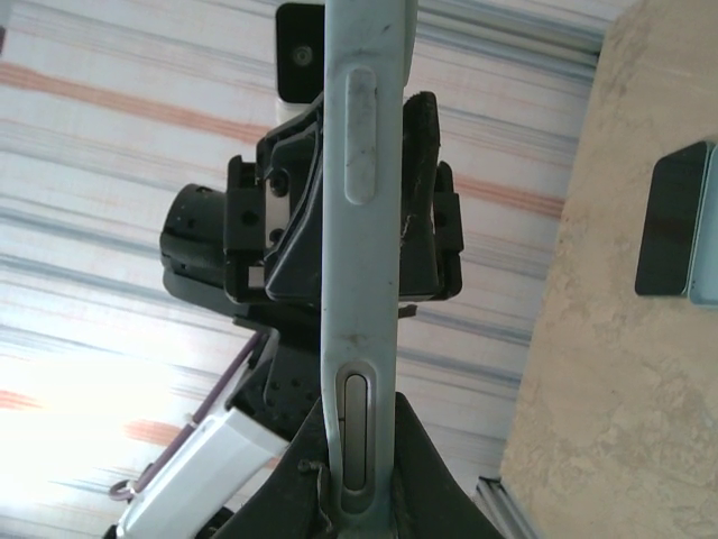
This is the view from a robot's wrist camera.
> how far away is the surface at (359, 310) from the camera in this shot
The surface at (359, 310) appears at a camera distance of 0.068 m.
> How far would I have to move to get from the surface at (359, 310) to the surface at (122, 92) in a straight line?
Taking depth into account, the surface at (359, 310) and the surface at (122, 92) are 0.815 m apart.
> Please tell me the depth of the surface at (386, 499) as seen from the camera.
The z-distance from the camera to the surface at (386, 499) is 0.069 m.
> Give me the direct distance from the surface at (659, 301) to the surface at (386, 499).
A straight line from the surface at (659, 301) to the surface at (386, 499) would be 0.460 m long.
> Depth estimate for the surface at (122, 92), please.
In this image, the depth of the surface at (122, 92) is roughly 0.723 m.
> Measure the straight-line distance from the surface at (52, 171) to the surface at (44, 90).
The surface at (44, 90) lies at a distance from the surface at (52, 171) of about 0.132 m.
